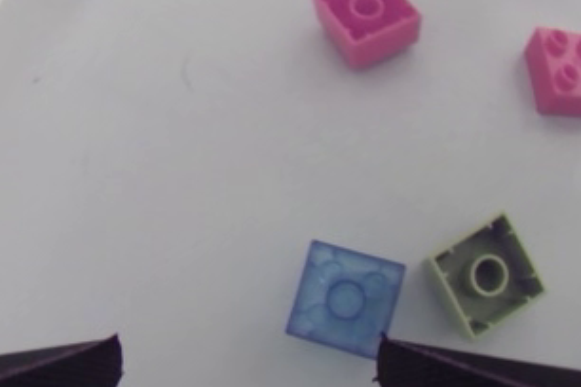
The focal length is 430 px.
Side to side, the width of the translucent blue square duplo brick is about 30 mm.
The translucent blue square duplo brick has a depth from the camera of 131 mm.
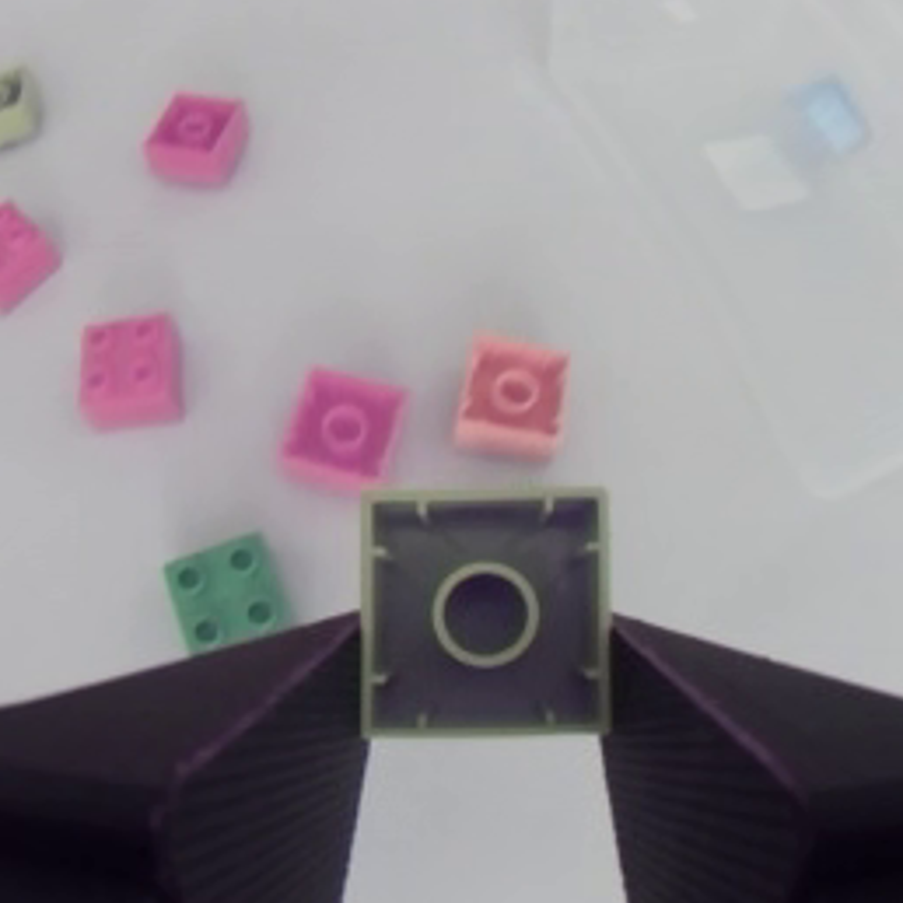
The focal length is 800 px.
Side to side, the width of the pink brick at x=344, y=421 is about 32 mm.
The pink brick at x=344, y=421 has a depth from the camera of 236 mm.
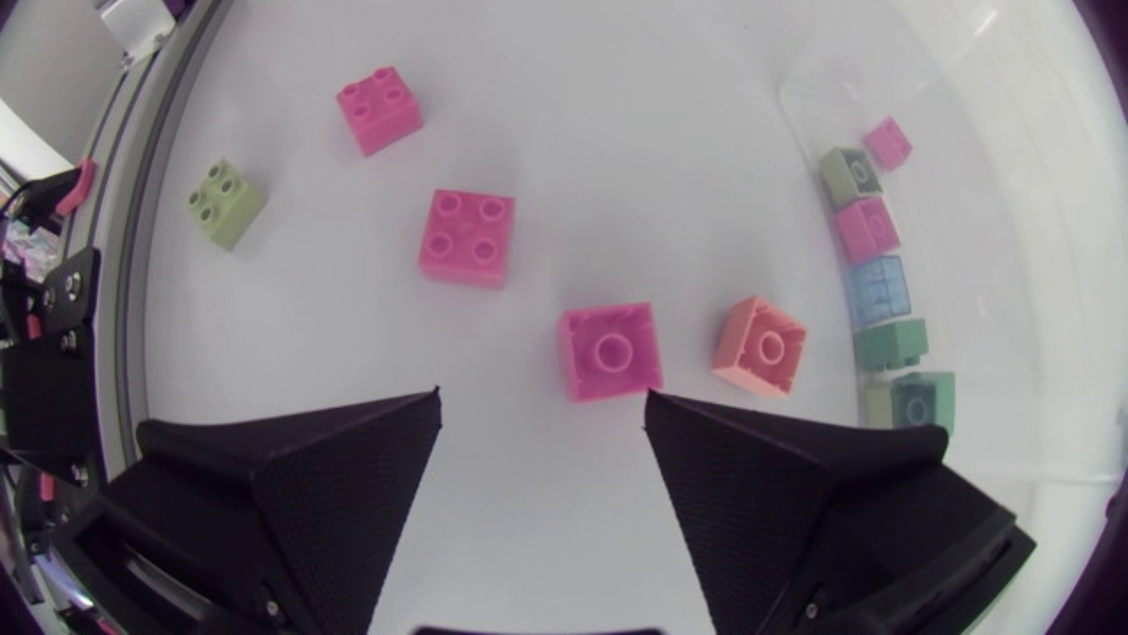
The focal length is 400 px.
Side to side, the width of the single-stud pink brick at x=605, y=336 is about 35 mm.
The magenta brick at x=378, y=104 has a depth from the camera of 151 mm.
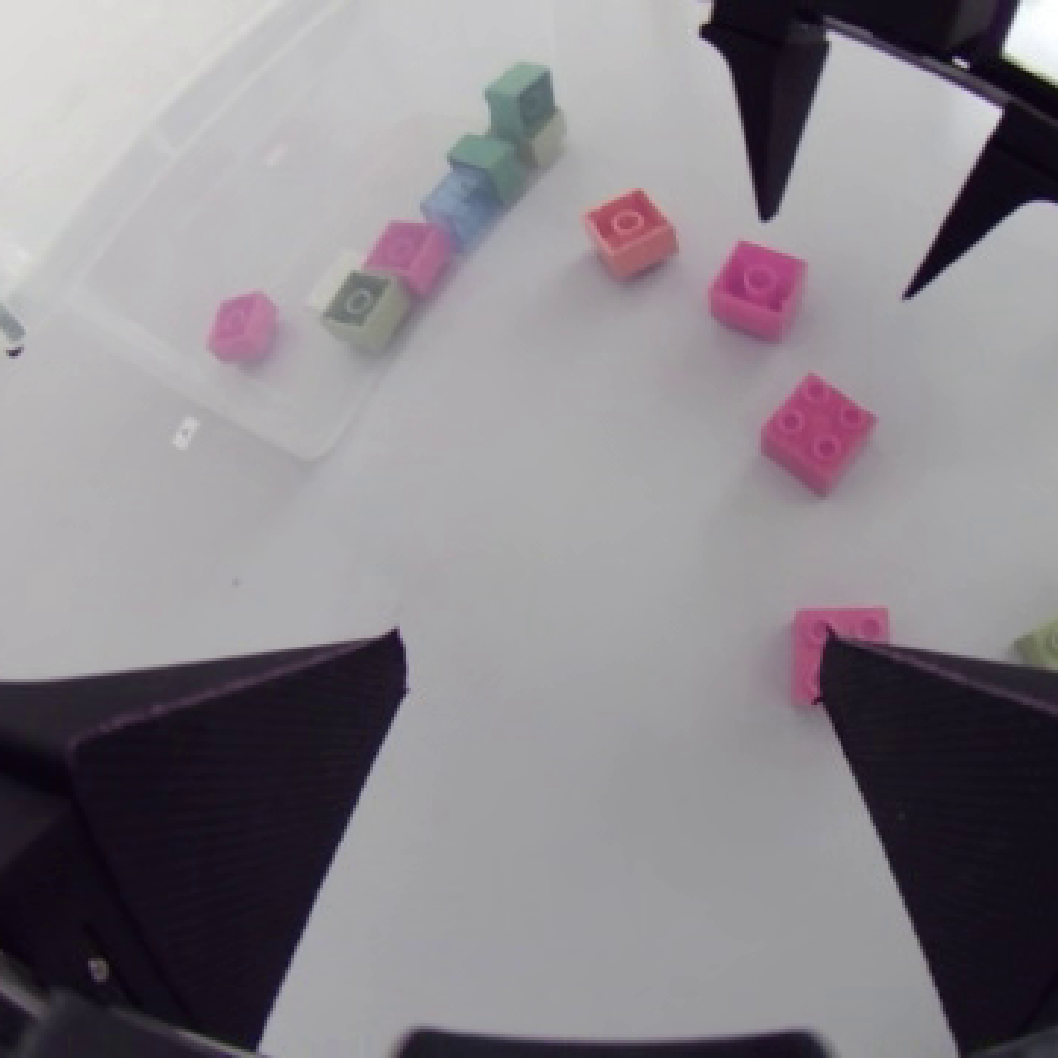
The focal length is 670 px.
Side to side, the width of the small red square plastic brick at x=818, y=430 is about 33 mm.
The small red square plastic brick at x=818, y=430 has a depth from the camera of 231 mm.
